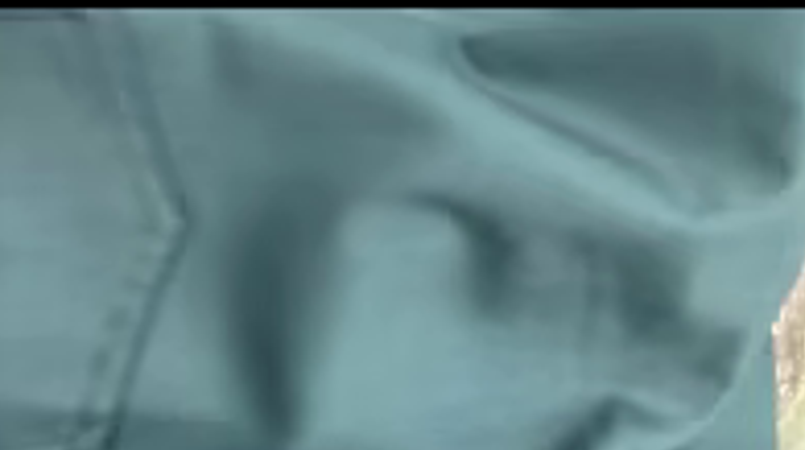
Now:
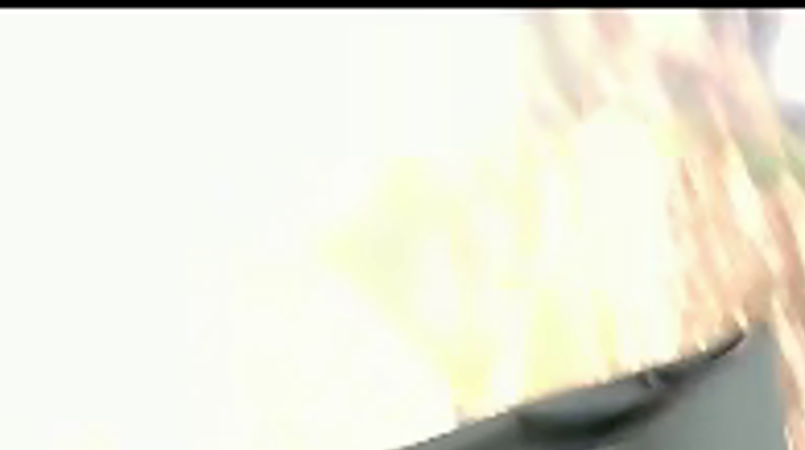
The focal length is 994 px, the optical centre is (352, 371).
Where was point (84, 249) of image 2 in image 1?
out of view
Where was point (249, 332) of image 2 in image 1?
out of view
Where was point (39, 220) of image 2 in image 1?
out of view
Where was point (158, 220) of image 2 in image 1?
out of view
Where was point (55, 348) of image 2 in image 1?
out of view
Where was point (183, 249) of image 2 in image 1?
out of view
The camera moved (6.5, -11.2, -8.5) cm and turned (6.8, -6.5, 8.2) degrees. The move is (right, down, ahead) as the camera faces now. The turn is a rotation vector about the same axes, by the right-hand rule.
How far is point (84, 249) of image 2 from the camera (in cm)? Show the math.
In image 1: out of view, so can't triangulate
Depth by eye ≈ 38.5 cm
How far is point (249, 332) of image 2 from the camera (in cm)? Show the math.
In image 1: out of view, so can't triangulate
Depth by eye ≈ 39.9 cm
